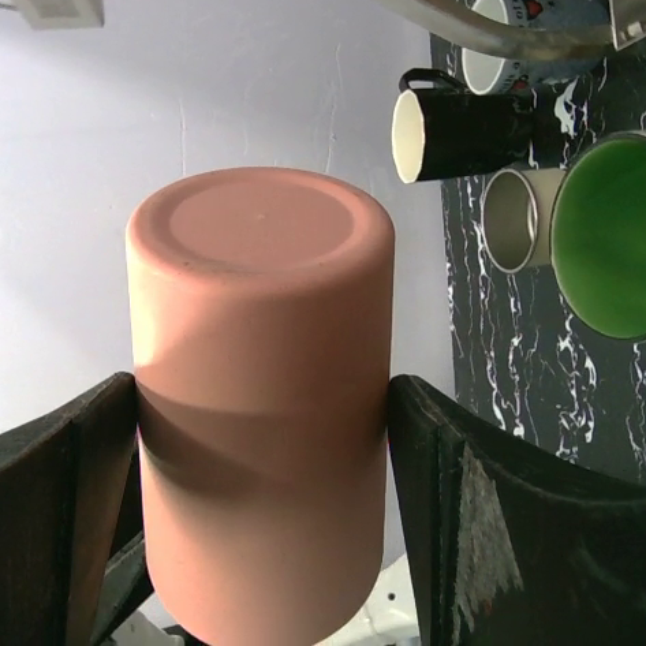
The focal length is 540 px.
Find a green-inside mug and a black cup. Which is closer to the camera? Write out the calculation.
Green-inside mug: at (642, 212), depth ≈ 30.2 cm
Black cup: at (451, 133), depth ≈ 46.4 cm
Compare the depths: 30.2 < 46.4
Closer: green-inside mug
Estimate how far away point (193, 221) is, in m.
0.124
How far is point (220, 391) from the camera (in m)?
0.117
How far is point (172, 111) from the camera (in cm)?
67.6
